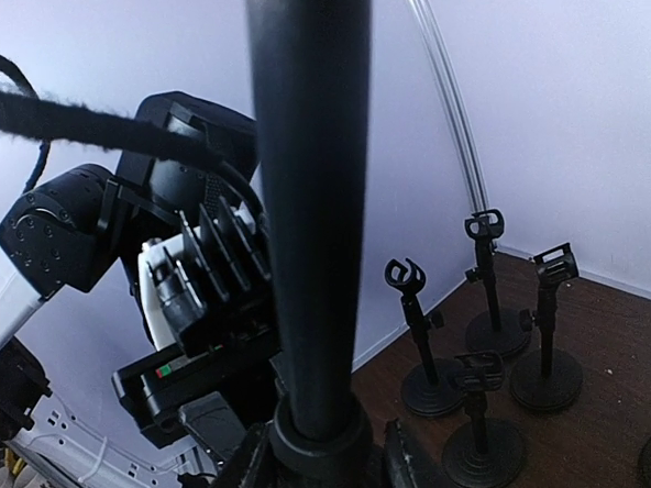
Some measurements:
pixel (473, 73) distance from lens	615mm
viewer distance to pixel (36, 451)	265mm
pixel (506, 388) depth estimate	484mm
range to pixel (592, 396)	399mm
